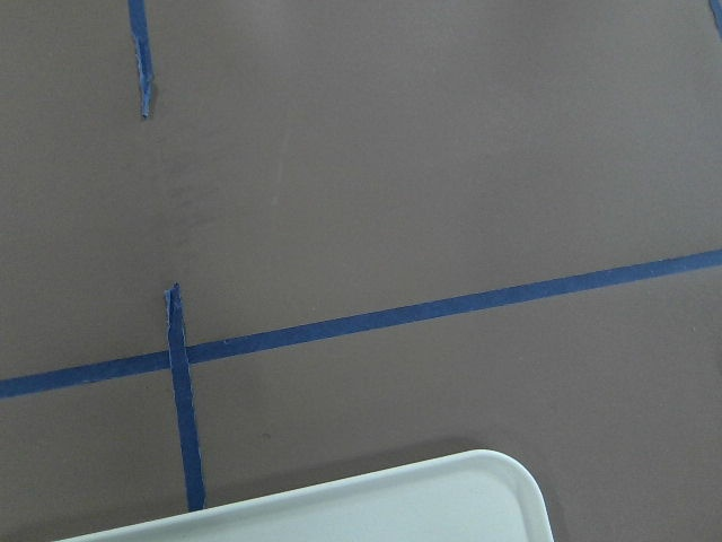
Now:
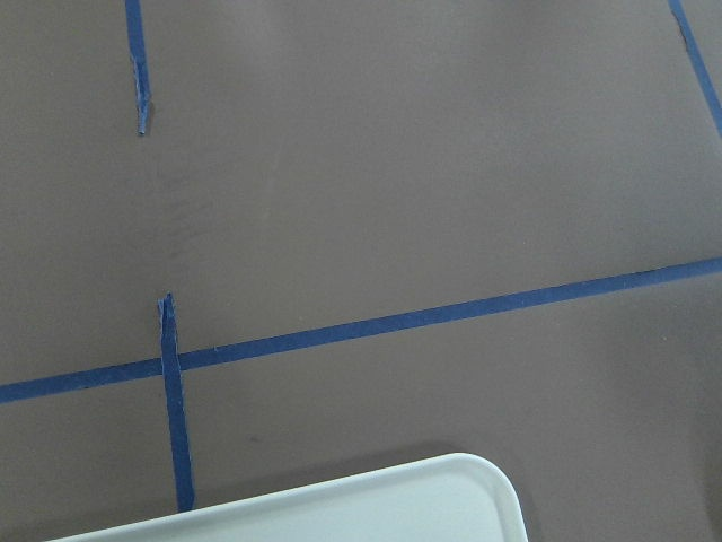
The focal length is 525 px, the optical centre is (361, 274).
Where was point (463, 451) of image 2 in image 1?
[483, 447]
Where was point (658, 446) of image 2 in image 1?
[687, 441]
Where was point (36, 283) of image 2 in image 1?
[37, 274]
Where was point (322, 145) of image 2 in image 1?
[333, 127]
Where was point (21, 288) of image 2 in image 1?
[22, 279]
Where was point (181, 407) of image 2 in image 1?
[189, 402]
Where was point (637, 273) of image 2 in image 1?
[665, 261]
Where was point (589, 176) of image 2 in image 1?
[614, 159]
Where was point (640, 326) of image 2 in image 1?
[668, 316]
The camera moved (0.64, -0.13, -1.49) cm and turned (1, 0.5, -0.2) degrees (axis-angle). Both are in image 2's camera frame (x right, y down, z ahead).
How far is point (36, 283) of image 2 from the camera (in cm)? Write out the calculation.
In image 1: (37, 274)
Lens distortion: small
Without the rotation = (37, 274) rotated by (-1, -0.5, 0.2) degrees = (31, 282)
Shift in x = 31 − 36 = -5 px, too small to triangulate
Depth by eye ≈ 30.9 cm
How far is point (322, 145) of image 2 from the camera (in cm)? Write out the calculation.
In image 1: (333, 127)
Lens distortion: small
Without the rotation = (333, 127) rotated by (-1, -0.5, 0.2) degrees = (329, 137)
Shift in y = 137 − 145 = -8 px, too small to triangulate
Depth by eye ≈ 34.7 cm
